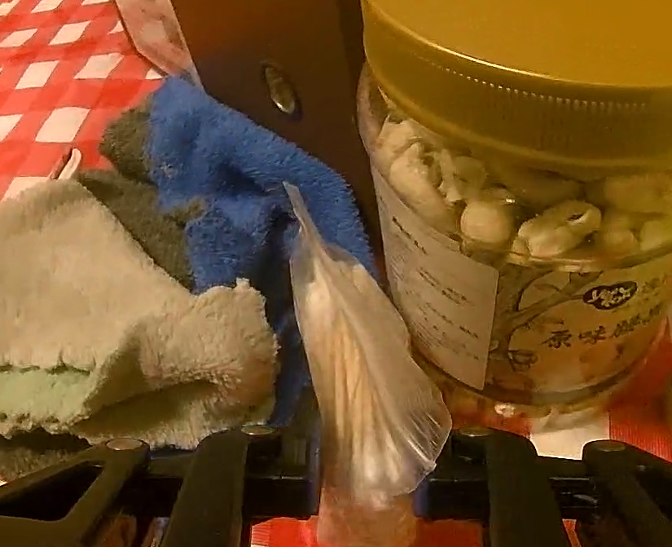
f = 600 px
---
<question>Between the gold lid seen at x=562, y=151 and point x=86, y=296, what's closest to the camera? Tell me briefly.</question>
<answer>Closer: the gold lid seen at x=562, y=151</answer>
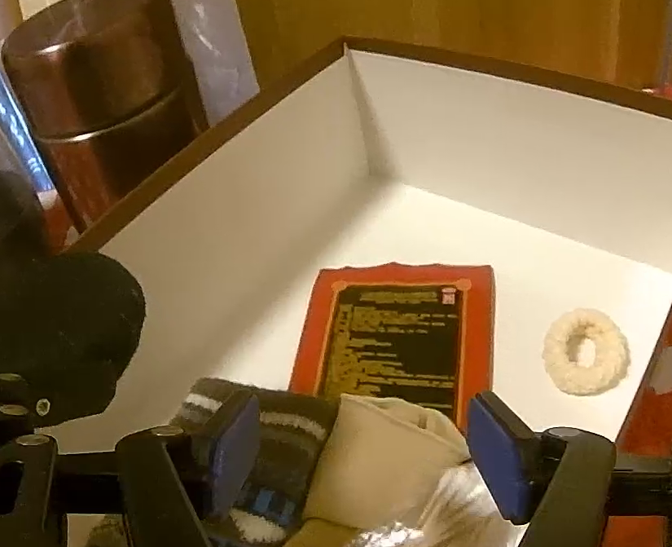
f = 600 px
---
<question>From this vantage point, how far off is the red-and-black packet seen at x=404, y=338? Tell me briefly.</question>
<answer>It's about 0.335 m away.</answer>
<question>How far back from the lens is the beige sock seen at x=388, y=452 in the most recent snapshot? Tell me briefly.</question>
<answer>The beige sock seen at x=388, y=452 in the most recent snapshot sits about 0.272 m away.</answer>
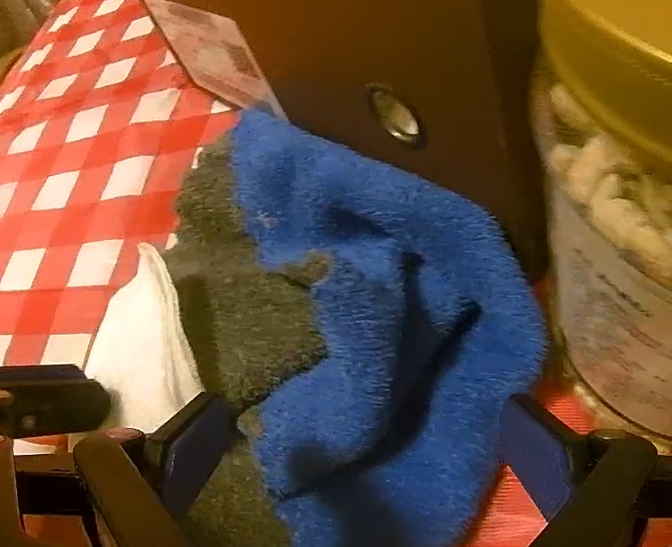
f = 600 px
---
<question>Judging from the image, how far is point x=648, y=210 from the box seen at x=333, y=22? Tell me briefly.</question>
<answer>Just about 0.109 m.</answer>
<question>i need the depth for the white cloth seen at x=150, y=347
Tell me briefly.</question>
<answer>That's 0.206 m.</answer>
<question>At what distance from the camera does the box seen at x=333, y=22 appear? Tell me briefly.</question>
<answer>It's about 0.166 m away.</answer>
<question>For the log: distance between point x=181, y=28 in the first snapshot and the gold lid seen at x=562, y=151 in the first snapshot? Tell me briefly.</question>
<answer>It's about 0.213 m.</answer>
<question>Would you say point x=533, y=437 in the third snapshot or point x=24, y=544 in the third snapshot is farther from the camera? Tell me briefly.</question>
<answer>Point x=533, y=437 in the third snapshot.</answer>
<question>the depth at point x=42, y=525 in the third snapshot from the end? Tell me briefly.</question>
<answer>Around 0.064 m.</answer>
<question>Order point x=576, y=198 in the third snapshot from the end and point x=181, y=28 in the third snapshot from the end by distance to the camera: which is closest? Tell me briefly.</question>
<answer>Point x=576, y=198 in the third snapshot from the end is in front.</answer>
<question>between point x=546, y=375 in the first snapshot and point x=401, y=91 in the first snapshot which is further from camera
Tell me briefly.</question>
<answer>Point x=546, y=375 in the first snapshot, it's more distant.</answer>
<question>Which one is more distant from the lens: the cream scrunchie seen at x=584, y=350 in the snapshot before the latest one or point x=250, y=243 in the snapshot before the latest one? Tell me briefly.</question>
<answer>Farther: point x=250, y=243 in the snapshot before the latest one</answer>
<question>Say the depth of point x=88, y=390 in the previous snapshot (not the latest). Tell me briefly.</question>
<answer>It's about 0.181 m away.</answer>
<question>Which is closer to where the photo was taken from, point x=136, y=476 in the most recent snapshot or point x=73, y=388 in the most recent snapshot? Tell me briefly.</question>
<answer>Point x=136, y=476 in the most recent snapshot is nearer the lens.</answer>
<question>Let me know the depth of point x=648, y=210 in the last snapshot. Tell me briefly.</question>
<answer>That's 0.094 m.</answer>
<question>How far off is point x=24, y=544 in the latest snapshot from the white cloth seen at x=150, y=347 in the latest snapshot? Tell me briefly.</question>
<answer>Around 0.150 m.</answer>
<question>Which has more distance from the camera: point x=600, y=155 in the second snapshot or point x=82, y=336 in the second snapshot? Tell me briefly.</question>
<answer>Point x=600, y=155 in the second snapshot lies farther out.</answer>
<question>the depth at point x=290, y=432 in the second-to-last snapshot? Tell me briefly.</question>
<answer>0.286 m.</answer>
